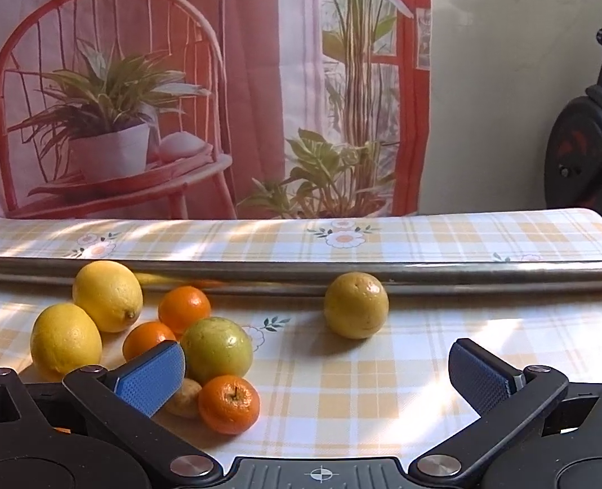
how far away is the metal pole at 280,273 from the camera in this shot 0.334 m
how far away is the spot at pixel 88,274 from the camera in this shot 0.296 m
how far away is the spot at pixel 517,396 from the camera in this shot 0.073 m
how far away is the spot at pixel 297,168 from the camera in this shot 0.865 m
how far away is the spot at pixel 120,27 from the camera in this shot 0.569 m
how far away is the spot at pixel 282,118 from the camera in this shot 0.799 m
